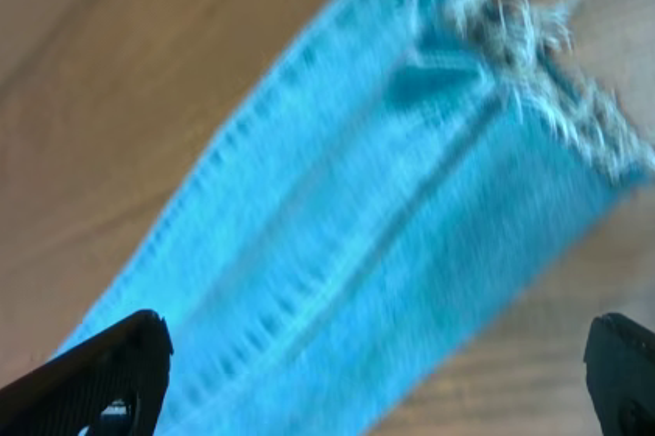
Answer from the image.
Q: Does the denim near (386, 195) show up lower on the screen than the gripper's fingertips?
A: no
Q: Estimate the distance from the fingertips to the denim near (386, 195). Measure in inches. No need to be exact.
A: 4
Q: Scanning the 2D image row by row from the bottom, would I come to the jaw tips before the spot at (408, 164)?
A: yes
